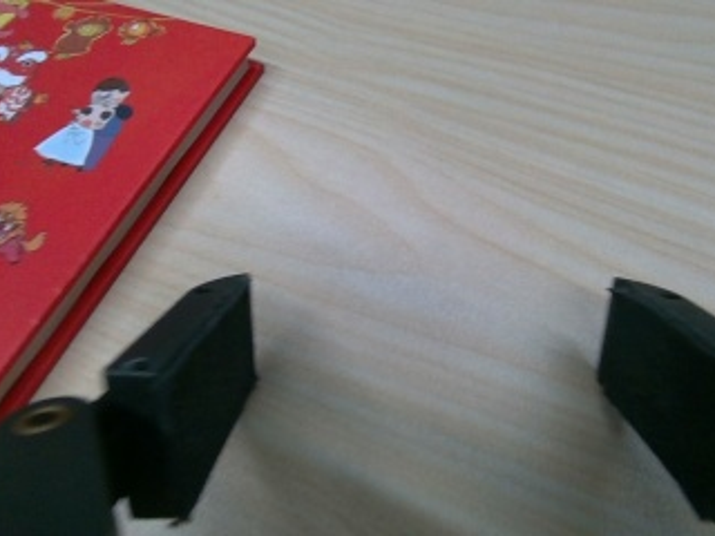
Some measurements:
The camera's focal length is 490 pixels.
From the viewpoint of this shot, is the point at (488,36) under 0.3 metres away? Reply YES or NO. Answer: YES
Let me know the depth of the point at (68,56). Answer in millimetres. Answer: Its depth is about 138 millimetres.
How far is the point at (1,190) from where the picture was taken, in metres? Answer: I'd estimate 0.115 metres.
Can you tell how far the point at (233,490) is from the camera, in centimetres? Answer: The point at (233,490) sits about 9.3 centimetres away.
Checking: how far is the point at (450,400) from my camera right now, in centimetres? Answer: About 10.0 centimetres.
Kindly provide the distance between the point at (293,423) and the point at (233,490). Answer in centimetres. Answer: About 1.6 centimetres, straight-line.
